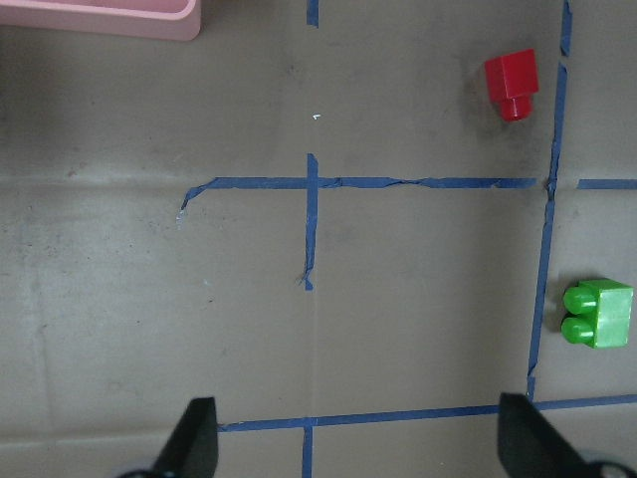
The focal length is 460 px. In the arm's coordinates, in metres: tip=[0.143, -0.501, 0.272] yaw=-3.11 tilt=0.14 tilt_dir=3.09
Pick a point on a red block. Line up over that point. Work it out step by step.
Red block: at (512, 74)
Spot straight below the gripper: (293, 265)
Offset right in the image: about 0.188 m
Offset up in the image: about 0.164 m
Image right, in the arm's axes = (cos(yaw), sin(yaw)) = (cos(-3.11), sin(-3.11)) = (-1.000, -0.032)
Image up, in the arm's axes = (-sin(yaw), cos(yaw)) = (0.032, -1.000)
Move = offset right * image right + offset up * image up = 0.188 * (-1.000, -0.032) + 0.164 * (0.032, -1.000) = (-0.183, -0.170) m
Target = tip + move = (0.143, -0.501) + (-0.183, -0.170) = (-0.040, -0.671) m
Distance to move = sqrt((-0.183)^2 + (-0.170)^2) = 0.250 m
Lined up before moving (within 0.02 m)? 0.250 >= 0.02, so no
